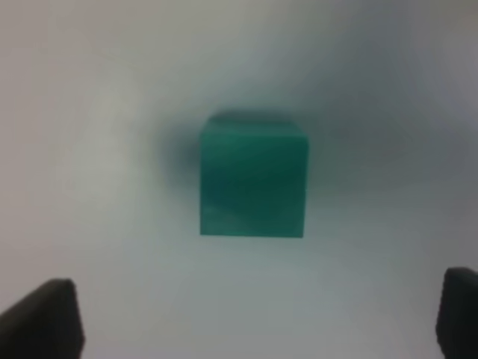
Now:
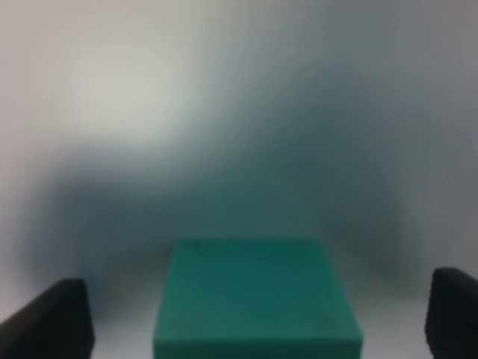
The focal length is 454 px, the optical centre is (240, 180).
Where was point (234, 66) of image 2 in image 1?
[239, 19]
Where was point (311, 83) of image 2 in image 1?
[283, 30]
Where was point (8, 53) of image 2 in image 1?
[109, 11]
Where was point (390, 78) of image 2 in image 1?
[330, 27]
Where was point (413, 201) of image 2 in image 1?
[348, 106]
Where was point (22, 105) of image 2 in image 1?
[114, 42]
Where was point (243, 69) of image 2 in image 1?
[244, 21]
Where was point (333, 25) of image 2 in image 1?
out of view
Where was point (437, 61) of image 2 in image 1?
[357, 17]
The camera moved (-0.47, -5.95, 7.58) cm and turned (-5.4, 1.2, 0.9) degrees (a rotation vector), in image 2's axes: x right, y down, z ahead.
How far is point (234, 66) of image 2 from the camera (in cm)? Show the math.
In image 1: (239, 19)
Lens distortion: small
Corrected for the turn = (239, 19) rotated by (5.4, -1.2, -0.9) degrees = (226, -31)
Shift in y = -31 − 66 = -97 px
Pixels from centre = -31 − 180 = -211 px
Depth = (focal length × move down − pixels from centre × move ahead) ÷ shift = (454 × (-5.95) − (-211) × 7.58) ÷ (-97) = (-2701.3 − (-1599.38)) ÷ (-97) = -1101.92 ÷ (-97) = 11.4 cm
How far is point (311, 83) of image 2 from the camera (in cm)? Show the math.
In image 1: (283, 30)
Lens distortion: small
Corrected for the turn = (283, 30) rotated by (5.4, -1.2, -0.9) degrees = (272, -19)
Shift in y = -19 − 83 = -102 px
Pixels from centre = -19 − 180 = -199 px
Depth = (focal length × move down − pixels from centre × move ahead) ÷ shift = (454 × (-5.95) − (-199) × 7.58) ÷ (-102) = (-2701.3 − (-1508.42)) ÷ (-102) = -1192.88 ÷ (-102) = 11.7 cm
